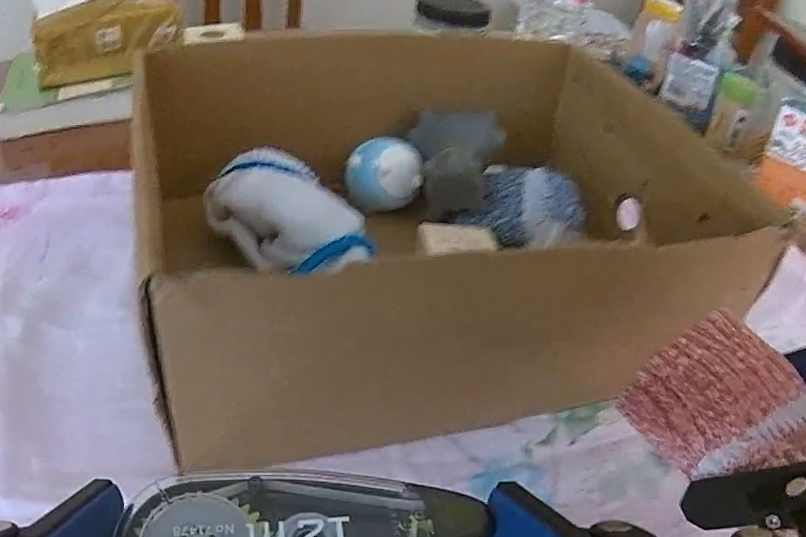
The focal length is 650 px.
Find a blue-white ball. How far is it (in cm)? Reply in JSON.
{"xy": [384, 179], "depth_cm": 37.3}
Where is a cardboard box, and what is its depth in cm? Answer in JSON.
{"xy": [403, 345], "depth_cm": 22.5}
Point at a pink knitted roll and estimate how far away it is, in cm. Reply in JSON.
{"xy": [719, 404], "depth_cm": 19.0}
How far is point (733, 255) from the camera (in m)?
0.23
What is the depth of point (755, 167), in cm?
43.5
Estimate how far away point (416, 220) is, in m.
0.40
